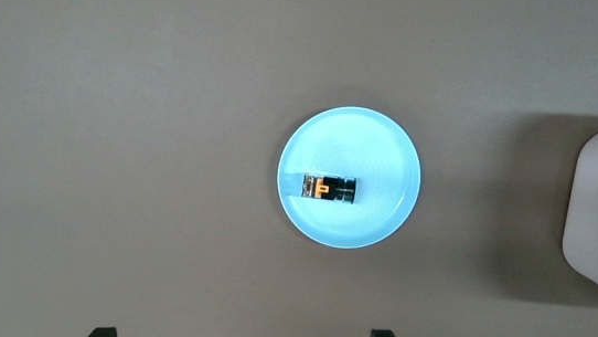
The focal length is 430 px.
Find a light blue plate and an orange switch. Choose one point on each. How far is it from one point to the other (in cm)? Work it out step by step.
Light blue plate: pixel (377, 160), depth: about 57.0 cm
Orange switch: pixel (331, 187), depth: about 54.2 cm
Offset in the image plane: about 7.5 cm
Depth offset = 57.0 - 54.2 = 2.8 cm
Total distance = sqrt(offset in the image plane^2 + depth offset^2) = sqrt(7.5^2 + 2.8^2) = 8.0 cm
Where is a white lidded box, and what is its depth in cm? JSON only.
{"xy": [596, 209], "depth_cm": 50.1}
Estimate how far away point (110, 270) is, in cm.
60.7
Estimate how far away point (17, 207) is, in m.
0.598
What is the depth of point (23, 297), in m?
0.617
